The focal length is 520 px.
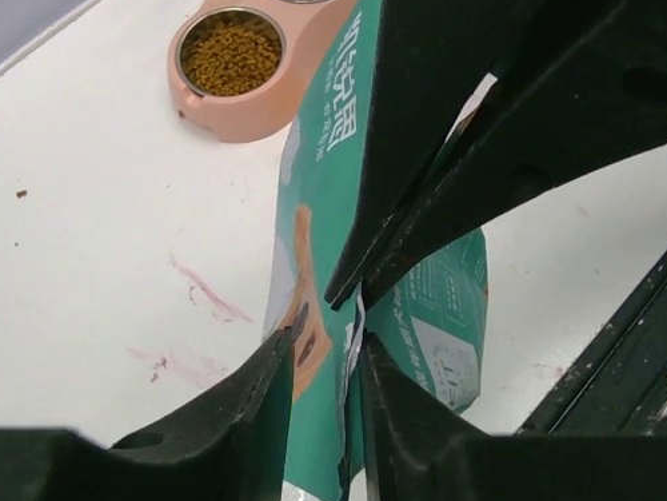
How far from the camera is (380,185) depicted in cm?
11.2

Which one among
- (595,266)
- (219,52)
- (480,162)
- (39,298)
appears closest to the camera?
(480,162)

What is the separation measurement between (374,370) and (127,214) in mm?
517

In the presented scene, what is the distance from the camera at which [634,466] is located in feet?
0.103

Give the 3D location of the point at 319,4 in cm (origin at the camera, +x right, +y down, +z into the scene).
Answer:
(-1.5, -27.0, 58.7)

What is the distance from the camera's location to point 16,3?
64.3 cm

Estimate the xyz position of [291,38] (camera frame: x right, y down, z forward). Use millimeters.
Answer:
(-45, -229, 576)

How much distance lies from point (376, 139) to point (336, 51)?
0.134 m

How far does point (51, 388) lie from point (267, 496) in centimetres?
48.8

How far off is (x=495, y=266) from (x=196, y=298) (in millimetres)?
301

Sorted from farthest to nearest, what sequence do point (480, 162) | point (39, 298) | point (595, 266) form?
point (39, 298) → point (595, 266) → point (480, 162)

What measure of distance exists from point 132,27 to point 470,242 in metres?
0.561

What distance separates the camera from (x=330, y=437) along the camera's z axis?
0.150 metres

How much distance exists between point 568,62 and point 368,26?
0.477ft

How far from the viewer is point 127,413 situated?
492 millimetres

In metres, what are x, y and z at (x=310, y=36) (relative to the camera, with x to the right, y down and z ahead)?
(-0.026, -0.236, 0.591)

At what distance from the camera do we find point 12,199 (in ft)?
1.933

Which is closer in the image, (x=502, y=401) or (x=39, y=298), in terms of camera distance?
(x=502, y=401)

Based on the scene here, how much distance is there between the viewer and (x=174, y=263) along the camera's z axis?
54.4 cm

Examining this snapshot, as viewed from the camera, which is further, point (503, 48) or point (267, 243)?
point (267, 243)

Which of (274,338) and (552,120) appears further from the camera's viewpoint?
(274,338)

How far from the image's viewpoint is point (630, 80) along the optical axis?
0.211 ft

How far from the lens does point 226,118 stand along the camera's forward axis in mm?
565
